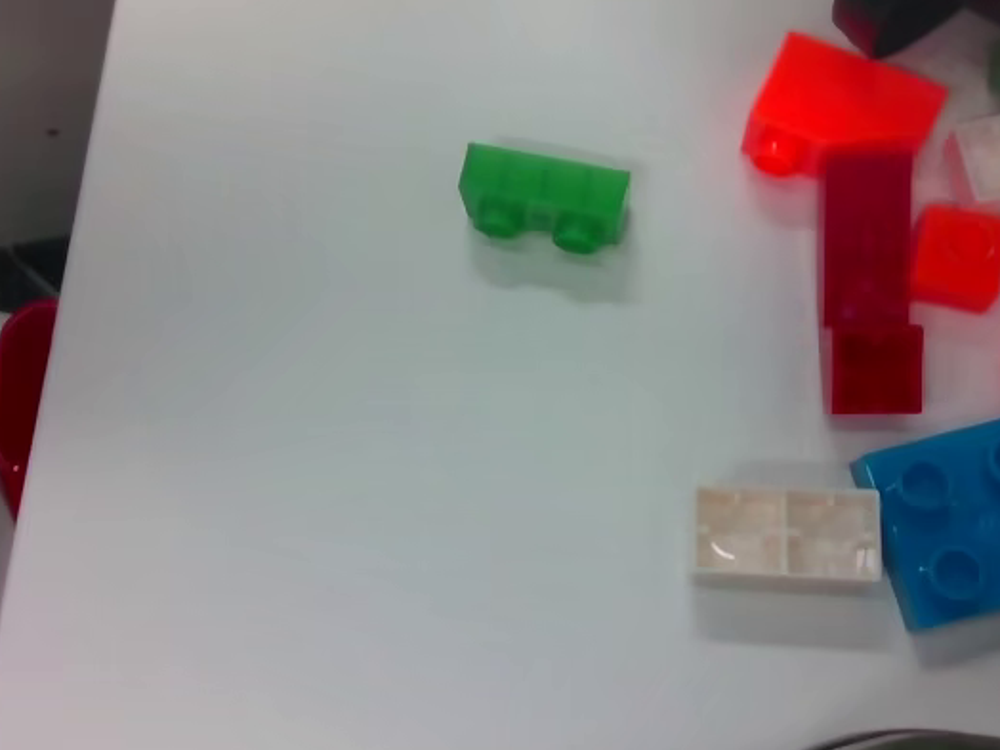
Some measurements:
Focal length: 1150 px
Prompt: how wide the green block @ (x=514, y=191) is?
Response: 1.4 centimeters.

Prompt: Compute the real length of the green block @ (x=514, y=191).
Response: 3.3 centimeters.

Prompt: Please tell me the depth of the red block @ (x=827, y=98) as seen from the camera.
Response: 22.2 centimeters.

